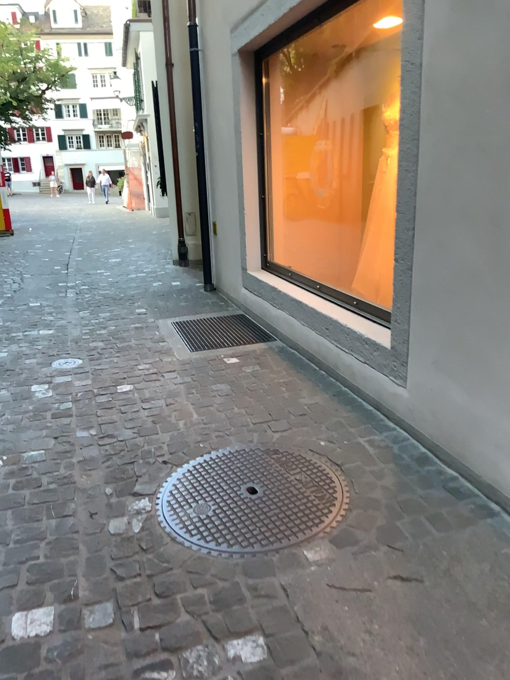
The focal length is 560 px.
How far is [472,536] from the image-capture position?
1841 mm

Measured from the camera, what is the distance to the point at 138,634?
152 cm

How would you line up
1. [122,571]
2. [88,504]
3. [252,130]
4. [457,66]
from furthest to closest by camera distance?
[252,130] → [88,504] → [457,66] → [122,571]

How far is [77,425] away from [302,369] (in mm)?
1376

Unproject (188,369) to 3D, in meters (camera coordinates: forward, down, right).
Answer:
(3.54, 0.23, -0.41)

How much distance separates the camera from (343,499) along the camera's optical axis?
6.82 feet

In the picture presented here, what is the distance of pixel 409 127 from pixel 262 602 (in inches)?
70.6

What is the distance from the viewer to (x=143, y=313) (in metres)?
4.90

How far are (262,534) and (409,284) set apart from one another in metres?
1.17

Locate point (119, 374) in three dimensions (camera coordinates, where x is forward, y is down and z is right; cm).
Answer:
(349, 26, -83)

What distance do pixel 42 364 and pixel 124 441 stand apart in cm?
136

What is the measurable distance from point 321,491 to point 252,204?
3033mm

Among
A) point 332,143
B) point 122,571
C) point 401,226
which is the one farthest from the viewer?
point 332,143

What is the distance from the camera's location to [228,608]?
1594mm

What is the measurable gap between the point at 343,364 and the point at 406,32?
163 centimetres

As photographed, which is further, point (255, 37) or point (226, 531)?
point (255, 37)

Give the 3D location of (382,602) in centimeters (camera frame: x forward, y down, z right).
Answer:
(159, 76, 36)

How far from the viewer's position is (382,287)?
4.13 meters

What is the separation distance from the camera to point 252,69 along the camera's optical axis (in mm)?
4391

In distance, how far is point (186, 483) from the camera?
2.25 m

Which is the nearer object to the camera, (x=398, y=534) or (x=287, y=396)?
(x=398, y=534)

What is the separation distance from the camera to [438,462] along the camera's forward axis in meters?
2.30

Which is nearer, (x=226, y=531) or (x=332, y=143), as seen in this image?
(x=226, y=531)
